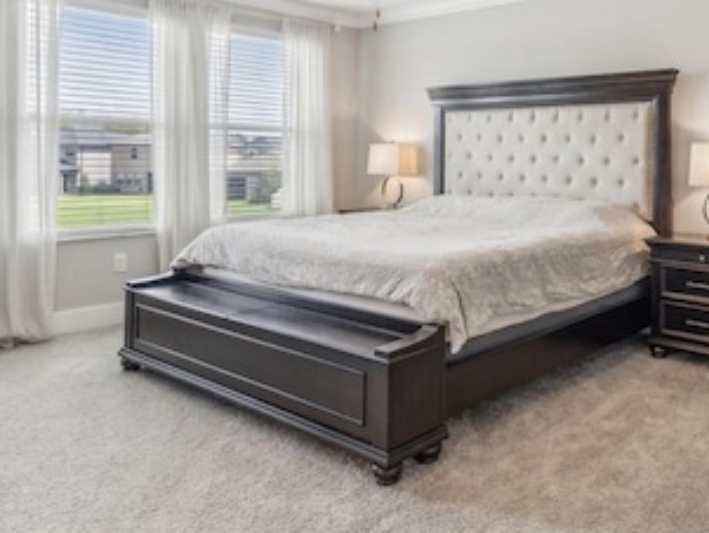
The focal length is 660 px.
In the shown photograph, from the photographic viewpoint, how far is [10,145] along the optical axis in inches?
185

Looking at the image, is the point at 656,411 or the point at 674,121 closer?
the point at 656,411

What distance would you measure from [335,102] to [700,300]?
12.9ft

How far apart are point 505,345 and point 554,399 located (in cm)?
45

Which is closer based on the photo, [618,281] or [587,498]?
[587,498]

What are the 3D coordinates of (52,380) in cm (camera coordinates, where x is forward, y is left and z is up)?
(410, 156, -58)

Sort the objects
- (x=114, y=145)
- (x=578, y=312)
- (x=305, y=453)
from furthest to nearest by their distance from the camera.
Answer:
(x=114, y=145), (x=578, y=312), (x=305, y=453)

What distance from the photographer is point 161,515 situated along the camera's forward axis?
8.47 feet

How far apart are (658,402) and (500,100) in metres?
2.72

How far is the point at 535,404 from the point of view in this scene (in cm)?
326

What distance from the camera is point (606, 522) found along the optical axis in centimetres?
220

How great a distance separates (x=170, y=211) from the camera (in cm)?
543

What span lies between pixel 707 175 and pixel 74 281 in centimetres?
433

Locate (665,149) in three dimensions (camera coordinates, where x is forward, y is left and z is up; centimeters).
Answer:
(404, -209, 77)

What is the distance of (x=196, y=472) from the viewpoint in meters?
2.88

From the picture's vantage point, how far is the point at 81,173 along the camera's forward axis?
16.9 ft

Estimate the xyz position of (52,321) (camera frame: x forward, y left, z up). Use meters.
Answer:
(5.01, 1.93, -0.32)

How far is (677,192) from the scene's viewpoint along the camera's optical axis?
4.10 meters

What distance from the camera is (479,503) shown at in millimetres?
2425

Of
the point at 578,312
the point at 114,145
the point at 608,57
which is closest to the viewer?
the point at 578,312

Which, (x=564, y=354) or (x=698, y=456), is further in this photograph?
(x=564, y=354)

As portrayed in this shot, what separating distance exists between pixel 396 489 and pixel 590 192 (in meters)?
2.74

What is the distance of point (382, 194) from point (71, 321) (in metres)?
2.63
